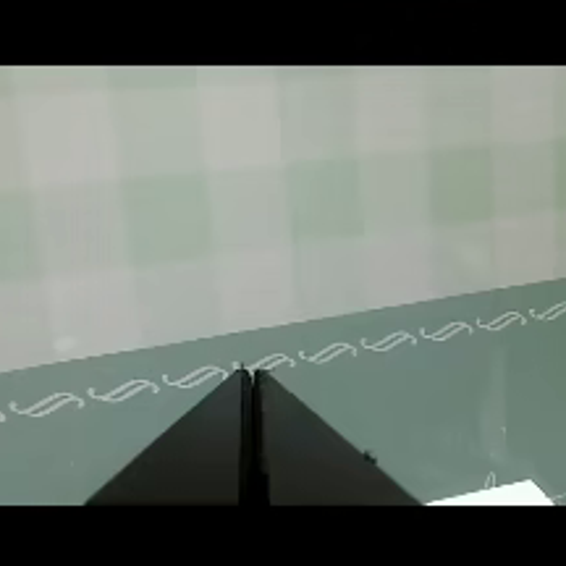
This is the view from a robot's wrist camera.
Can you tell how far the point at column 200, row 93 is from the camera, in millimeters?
The depth is 292 mm.
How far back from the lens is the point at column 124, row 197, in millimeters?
286 mm or so.
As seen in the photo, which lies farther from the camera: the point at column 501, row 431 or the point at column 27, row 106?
I think the point at column 501, row 431.
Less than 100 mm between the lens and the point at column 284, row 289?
no
